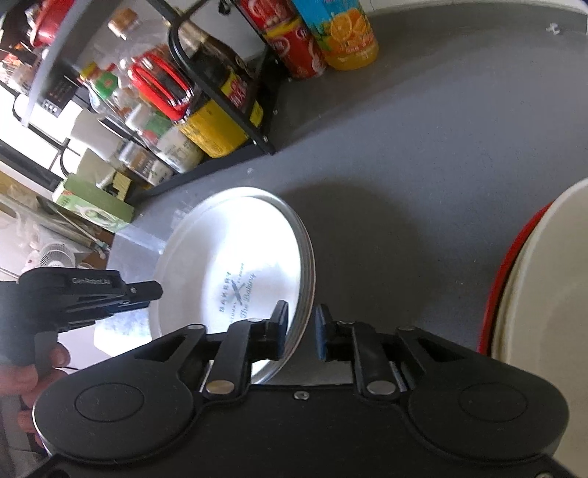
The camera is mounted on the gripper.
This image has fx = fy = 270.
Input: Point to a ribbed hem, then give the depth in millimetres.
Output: No ribbed hem visible
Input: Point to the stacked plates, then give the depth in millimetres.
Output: (227, 272), 255 millimetres
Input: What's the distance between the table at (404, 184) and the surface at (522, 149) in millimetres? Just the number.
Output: 126
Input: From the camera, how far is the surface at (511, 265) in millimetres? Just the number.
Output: 97
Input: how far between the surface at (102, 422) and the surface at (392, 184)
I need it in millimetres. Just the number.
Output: 249
